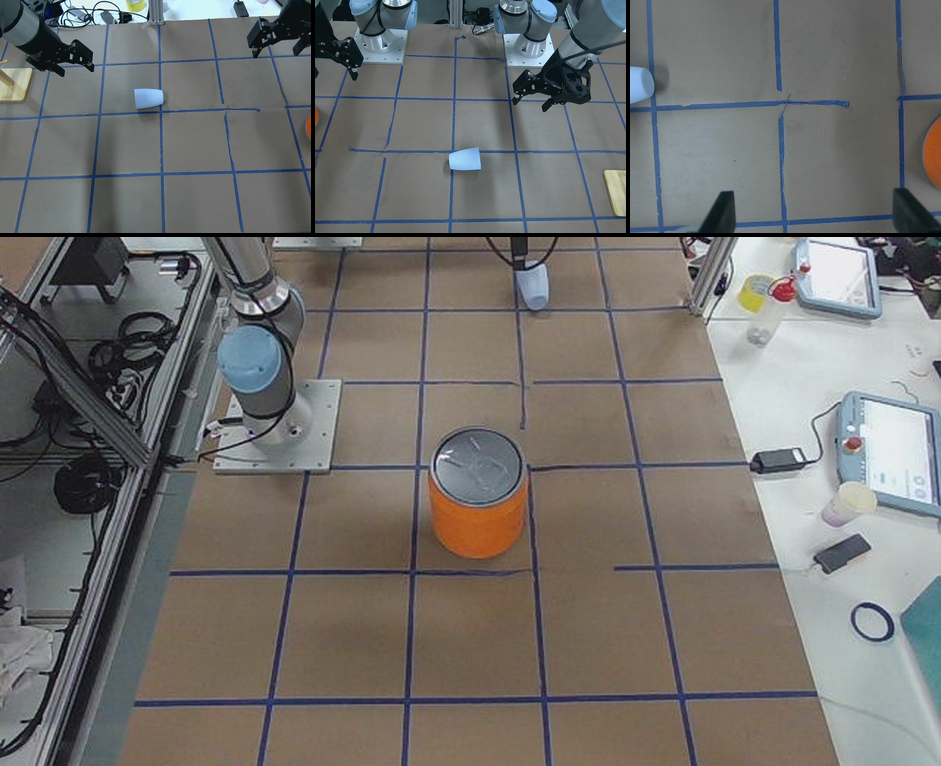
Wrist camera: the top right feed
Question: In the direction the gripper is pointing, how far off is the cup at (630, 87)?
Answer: About 28.3cm.

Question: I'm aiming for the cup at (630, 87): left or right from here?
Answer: Left.

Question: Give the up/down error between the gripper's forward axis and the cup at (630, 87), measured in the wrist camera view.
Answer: 5.4cm up.

